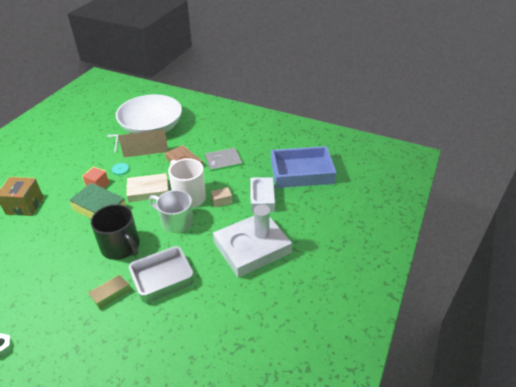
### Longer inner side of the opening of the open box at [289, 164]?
0.13 m

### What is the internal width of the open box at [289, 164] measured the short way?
0.10 m

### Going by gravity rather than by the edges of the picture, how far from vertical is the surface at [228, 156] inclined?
90°

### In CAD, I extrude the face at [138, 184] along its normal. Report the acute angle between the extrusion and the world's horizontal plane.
90°

